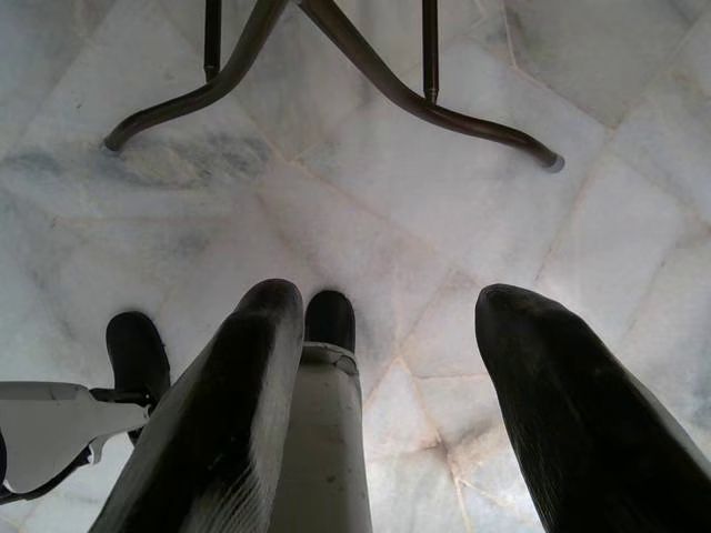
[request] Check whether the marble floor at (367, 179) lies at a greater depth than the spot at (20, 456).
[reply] Yes
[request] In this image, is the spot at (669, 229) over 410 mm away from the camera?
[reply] Yes
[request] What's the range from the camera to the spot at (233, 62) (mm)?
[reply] 445 mm
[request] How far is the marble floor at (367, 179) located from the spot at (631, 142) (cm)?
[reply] 39.9 cm
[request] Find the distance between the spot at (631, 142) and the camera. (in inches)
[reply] 26.1 in
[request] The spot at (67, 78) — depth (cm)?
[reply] 67.4 cm
